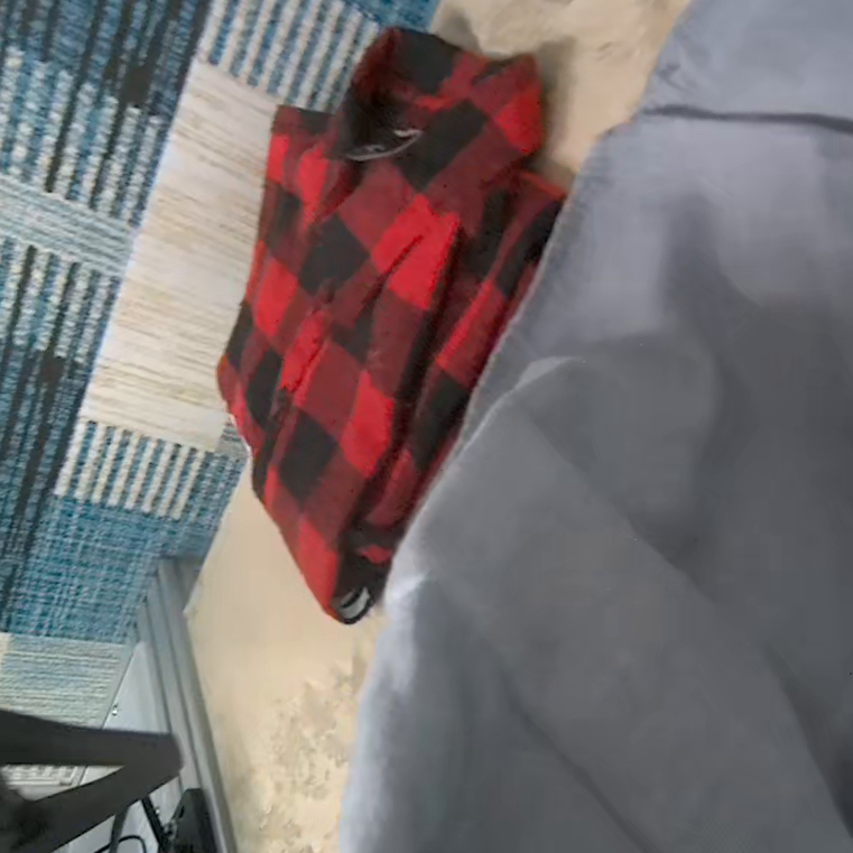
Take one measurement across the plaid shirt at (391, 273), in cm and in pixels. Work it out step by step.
True size ≈ 27.7 cm
Edges: (318, 600), (444, 41)
Size in the image = sqrt((444 - 318)^2 + (600 - 41)^2) = 573 px
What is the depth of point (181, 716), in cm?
57.9
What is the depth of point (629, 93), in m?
0.294
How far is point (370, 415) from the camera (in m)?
0.339
